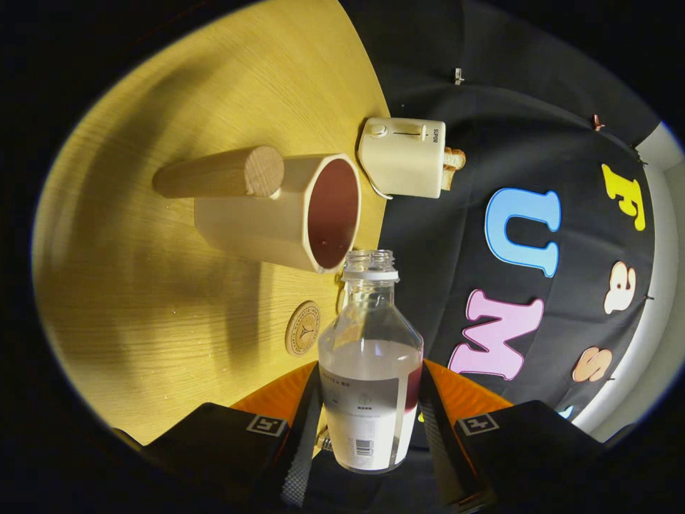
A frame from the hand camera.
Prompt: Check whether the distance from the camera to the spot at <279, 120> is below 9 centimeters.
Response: No

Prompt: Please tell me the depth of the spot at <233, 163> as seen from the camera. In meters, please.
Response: 0.072 meters

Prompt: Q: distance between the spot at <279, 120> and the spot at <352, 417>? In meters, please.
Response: 0.309 meters

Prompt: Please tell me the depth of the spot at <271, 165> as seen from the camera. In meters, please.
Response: 0.080 meters

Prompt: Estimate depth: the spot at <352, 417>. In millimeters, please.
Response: 96 millimeters

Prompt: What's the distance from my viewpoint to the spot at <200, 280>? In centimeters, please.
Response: 16.4 centimeters

